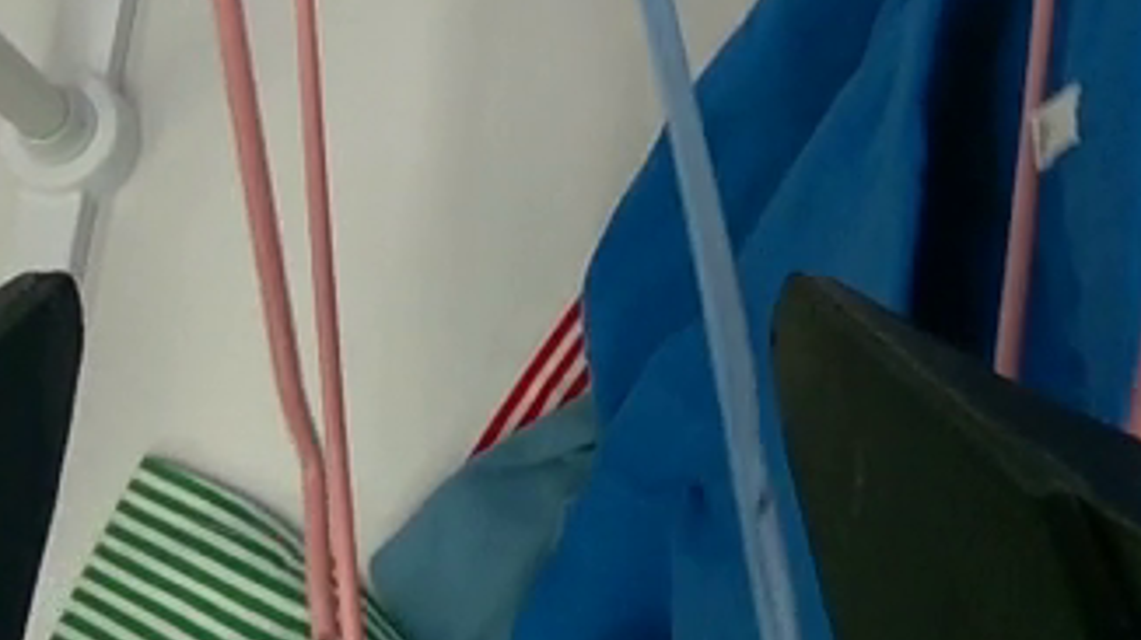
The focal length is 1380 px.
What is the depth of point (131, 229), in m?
0.61
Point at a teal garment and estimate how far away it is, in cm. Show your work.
Location: (460, 564)
Edges: (413, 514), (540, 565)
Size in the image = √((540 - 413)² + (565 - 514)²) = 137 px
Real size ≈ 5.3 cm
Depth = focal length × real size / size in the image = 1380 × 5.3 / 137 = 53.4 cm
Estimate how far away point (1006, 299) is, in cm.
25.2
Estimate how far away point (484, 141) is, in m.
0.60
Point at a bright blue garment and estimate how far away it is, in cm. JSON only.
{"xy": [862, 99], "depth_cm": 35.3}
